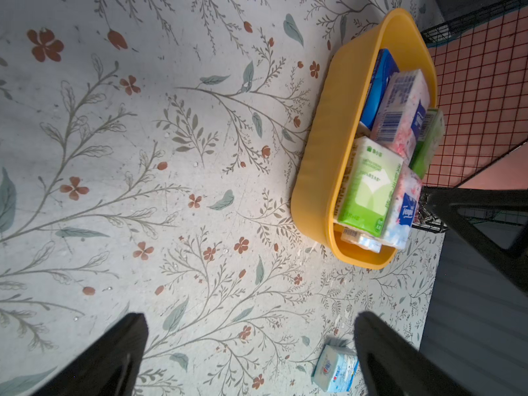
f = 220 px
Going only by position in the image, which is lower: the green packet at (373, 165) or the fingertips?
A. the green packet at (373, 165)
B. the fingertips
B
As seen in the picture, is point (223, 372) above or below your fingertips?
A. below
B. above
A
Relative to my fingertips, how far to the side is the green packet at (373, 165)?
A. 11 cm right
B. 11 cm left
A
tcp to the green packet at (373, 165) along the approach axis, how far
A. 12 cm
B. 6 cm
A
